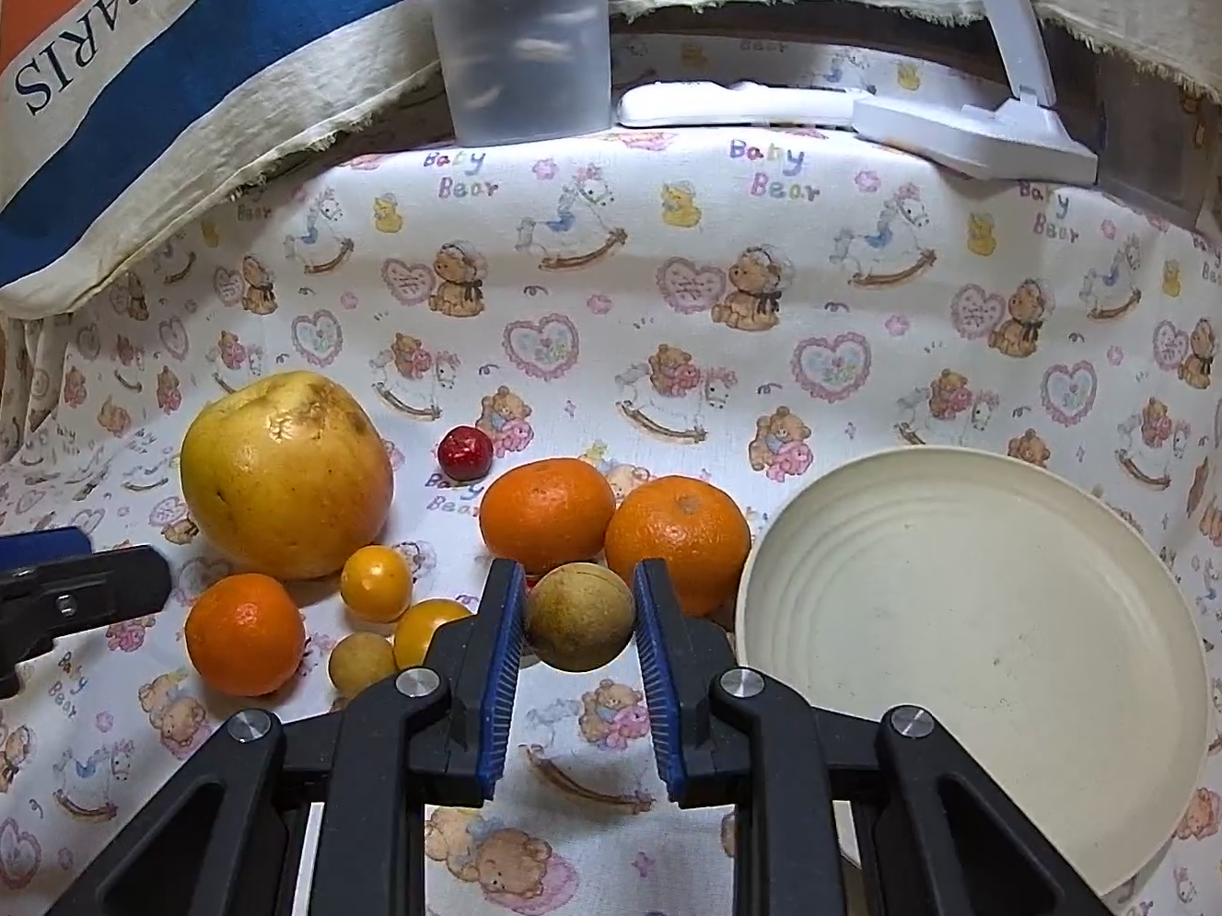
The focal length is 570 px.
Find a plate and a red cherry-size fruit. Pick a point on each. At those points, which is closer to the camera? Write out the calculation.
Plate: at (959, 582), depth ≈ 17.6 cm
Red cherry-size fruit: at (463, 453), depth ≈ 25.7 cm
Comparison: 17.6 < 25.7
Answer: plate
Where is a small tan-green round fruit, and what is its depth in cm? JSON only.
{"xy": [580, 607], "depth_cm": 10.9}
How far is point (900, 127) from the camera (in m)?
0.187
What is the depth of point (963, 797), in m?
0.050
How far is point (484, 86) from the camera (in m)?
0.216
